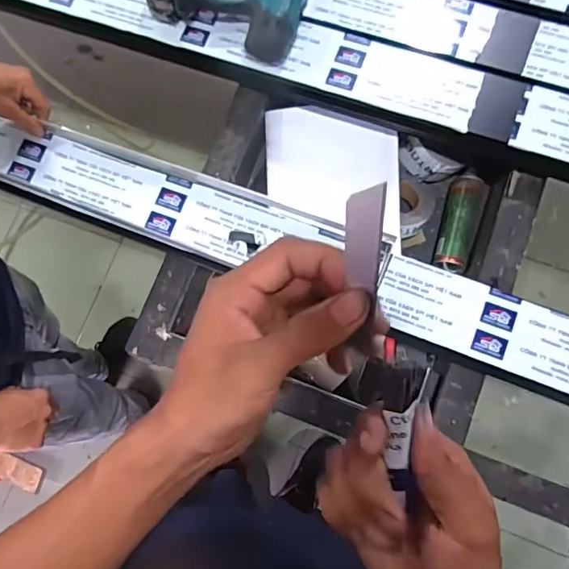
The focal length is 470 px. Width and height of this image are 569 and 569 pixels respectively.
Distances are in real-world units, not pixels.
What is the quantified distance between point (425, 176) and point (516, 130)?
0.154m

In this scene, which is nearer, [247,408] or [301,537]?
[247,408]

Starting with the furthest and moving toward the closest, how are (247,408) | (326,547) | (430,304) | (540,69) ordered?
1. (540,69)
2. (430,304)
3. (326,547)
4. (247,408)

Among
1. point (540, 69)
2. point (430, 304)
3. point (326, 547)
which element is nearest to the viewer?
point (326, 547)

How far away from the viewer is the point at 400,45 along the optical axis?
75.2 centimetres

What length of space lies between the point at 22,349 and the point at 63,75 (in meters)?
1.323

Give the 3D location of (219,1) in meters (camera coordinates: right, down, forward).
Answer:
(-0.099, -0.414, 0.715)

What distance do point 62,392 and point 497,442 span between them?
121.2 centimetres

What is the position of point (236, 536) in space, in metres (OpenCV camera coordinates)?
(-0.043, 0.220, 0.396)

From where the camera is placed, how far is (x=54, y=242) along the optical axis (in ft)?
4.424

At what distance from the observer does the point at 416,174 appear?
0.841m

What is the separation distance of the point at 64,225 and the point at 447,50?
108.6 centimetres

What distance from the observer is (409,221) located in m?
0.799

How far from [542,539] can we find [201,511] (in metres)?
1.345

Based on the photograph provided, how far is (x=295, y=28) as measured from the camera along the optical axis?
0.728 meters

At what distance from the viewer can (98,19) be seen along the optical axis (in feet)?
2.536

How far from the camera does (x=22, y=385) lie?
68.7 cm

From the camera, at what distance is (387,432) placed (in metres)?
0.263

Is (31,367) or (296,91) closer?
(31,367)

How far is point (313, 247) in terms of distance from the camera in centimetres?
25.7

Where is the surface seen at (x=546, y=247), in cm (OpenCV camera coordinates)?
(78.2, -10.7, 151.4)

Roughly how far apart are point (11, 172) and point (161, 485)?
637 millimetres

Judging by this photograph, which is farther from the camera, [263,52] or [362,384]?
[362,384]
